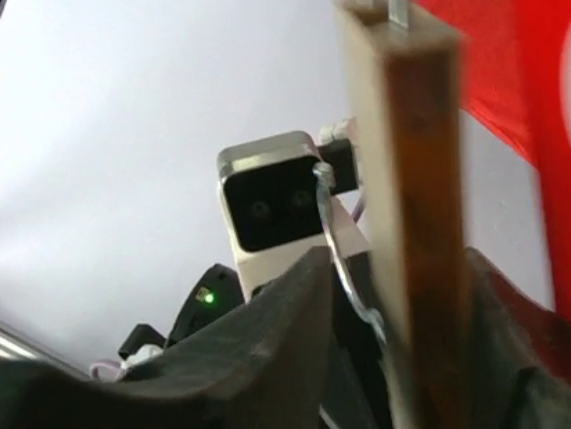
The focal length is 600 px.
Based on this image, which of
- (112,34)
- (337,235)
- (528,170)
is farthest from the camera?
(112,34)

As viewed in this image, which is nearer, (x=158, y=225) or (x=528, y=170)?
(x=528, y=170)

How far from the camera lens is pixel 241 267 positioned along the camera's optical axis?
26.4 cm

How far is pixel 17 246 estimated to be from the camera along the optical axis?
3.243ft

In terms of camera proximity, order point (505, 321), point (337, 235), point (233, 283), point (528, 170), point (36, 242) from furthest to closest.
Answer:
point (36, 242) > point (528, 170) > point (233, 283) > point (337, 235) > point (505, 321)

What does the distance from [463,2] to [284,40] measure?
32.0 cm

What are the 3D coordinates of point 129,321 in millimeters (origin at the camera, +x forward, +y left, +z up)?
(974, 229, -160)

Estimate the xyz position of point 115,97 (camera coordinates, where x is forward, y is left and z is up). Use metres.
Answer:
(0.886, 0.231, 0.164)

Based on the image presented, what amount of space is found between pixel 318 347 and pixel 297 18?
0.73m

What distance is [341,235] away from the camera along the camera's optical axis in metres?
0.26

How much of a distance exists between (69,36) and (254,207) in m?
0.73

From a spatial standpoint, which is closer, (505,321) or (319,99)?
(505,321)

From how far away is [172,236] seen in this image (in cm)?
91.8

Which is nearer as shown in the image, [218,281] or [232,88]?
[218,281]

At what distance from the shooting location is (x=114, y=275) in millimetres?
959

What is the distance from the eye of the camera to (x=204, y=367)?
78 millimetres

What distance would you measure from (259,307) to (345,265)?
0.461ft

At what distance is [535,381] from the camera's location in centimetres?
6.4

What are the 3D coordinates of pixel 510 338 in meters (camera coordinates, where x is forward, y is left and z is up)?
(0.083, -0.032, -0.018)

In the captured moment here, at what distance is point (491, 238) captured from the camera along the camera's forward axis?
78.8 centimetres

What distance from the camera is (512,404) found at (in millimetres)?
73

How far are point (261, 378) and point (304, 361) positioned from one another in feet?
0.10

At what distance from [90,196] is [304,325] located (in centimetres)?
87.7
